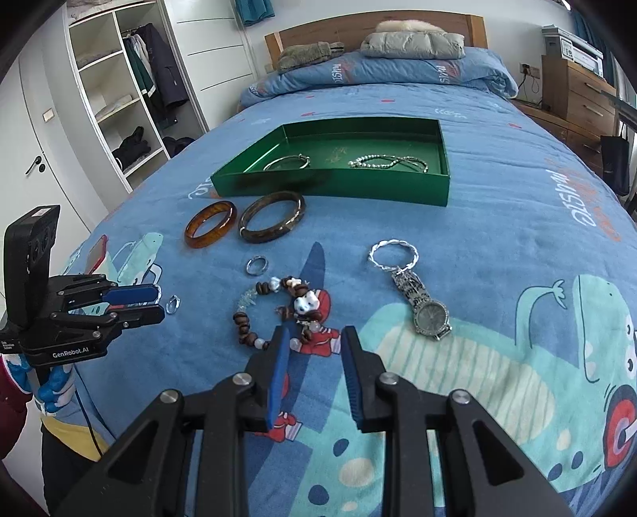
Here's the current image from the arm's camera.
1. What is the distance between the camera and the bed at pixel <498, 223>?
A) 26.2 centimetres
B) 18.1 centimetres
B
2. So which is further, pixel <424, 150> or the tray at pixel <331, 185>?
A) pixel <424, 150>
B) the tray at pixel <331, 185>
A
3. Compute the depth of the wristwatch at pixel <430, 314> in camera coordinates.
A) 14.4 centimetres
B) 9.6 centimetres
A
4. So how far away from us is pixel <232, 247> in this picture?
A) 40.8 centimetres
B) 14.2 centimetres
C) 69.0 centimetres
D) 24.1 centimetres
D
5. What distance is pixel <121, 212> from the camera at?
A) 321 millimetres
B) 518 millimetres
B
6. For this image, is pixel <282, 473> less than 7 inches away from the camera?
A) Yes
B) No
A
